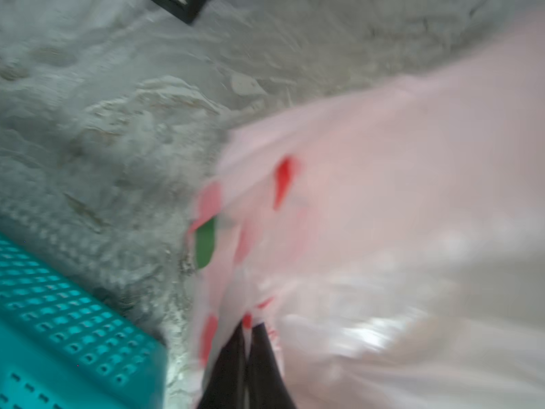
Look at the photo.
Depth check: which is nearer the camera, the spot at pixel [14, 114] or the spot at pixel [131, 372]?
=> spot at pixel [131, 372]
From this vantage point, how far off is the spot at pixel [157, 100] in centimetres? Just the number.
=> 20.3
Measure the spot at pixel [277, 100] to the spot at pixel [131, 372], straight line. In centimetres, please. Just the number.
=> 22.2
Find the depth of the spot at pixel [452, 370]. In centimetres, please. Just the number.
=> 21.5
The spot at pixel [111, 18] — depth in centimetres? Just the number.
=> 20.2
